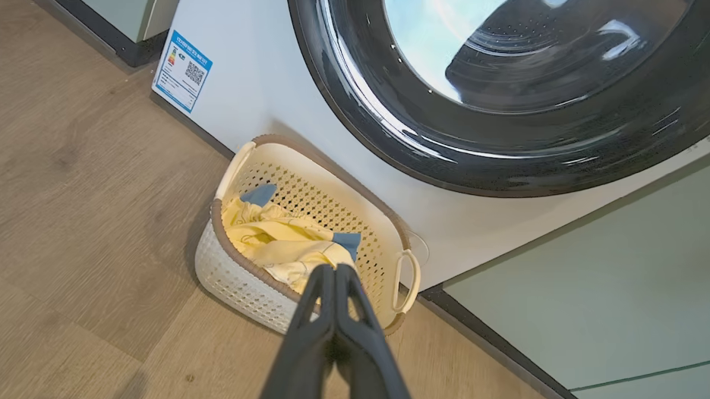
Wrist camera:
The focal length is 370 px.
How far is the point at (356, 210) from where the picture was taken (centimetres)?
60.5 cm
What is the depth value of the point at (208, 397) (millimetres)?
430 mm
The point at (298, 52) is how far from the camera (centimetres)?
48.1 cm
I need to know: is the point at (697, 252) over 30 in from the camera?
No
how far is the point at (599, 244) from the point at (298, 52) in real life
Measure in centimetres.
49.3 cm
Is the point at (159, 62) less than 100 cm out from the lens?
Yes
